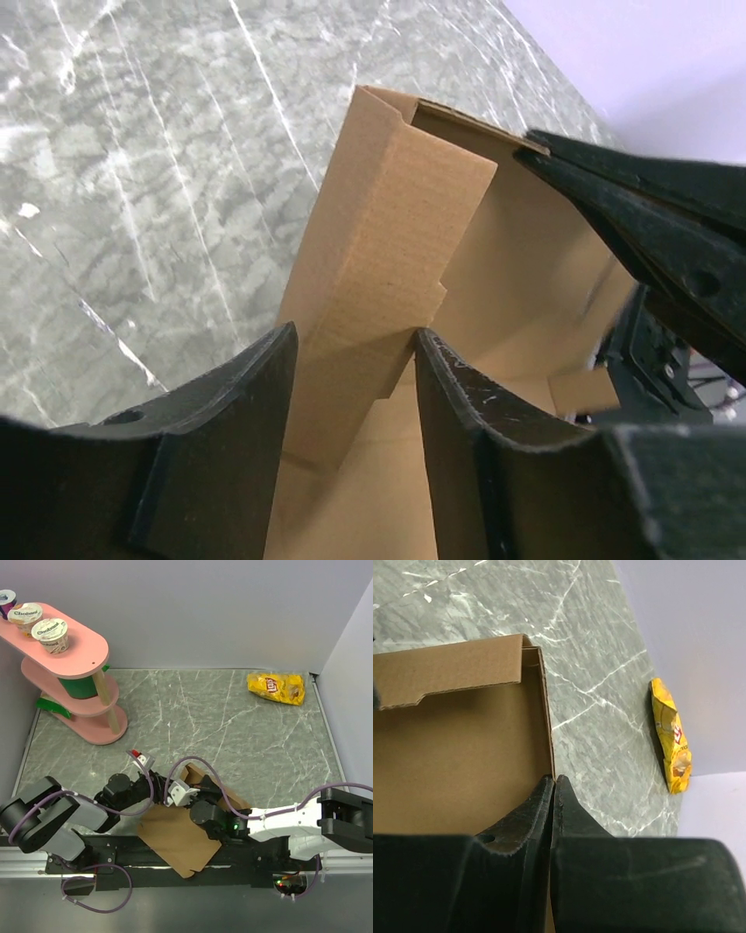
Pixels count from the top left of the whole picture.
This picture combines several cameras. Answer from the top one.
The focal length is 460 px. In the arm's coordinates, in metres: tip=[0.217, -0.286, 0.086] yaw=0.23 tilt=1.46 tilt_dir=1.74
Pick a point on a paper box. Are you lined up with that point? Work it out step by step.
Paper box: at (390, 221)
Spot straight below the gripper: (352, 336)
Error right in the picture: about -0.009 m, after correcting for the viewing angle (in raw pixels, the point is right of the landing spot)
Error up in the picture: about 0.019 m
Picture right, in the arm's axes = (cos(yaw), sin(yaw)) = (cos(0.23), sin(0.23)) = (0.974, 0.228)
Picture up, in the arm's axes = (-sin(yaw), cos(yaw)) = (-0.228, 0.974)
Move = error right * picture right + error up * picture up = -0.009 * (0.974, 0.228) + 0.019 * (-0.228, 0.974) = (-0.013, 0.016) m
Target = tip + move = (0.217, -0.286) + (-0.013, 0.016) = (0.204, -0.270) m
Length of the move = sqrt((-0.013)^2 + 0.016^2) = 0.021 m
Lined up (within 0.02 m)? 0.021 >= 0.02, so no
